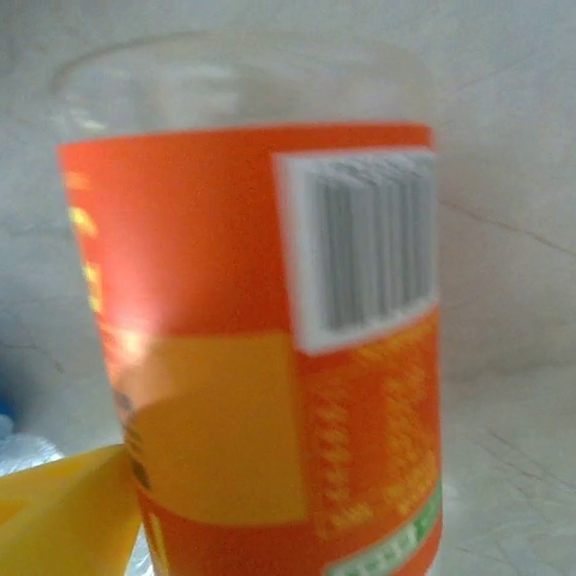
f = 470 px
Prompt: Say how the jaws should travel, in their own frame, to arrive at the orange bottle located at (x=265, y=360). In cm, please. Return JSON. Count left and up and forward as positive.
Response: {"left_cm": 1.4, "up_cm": 3.5, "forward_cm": -1.3}

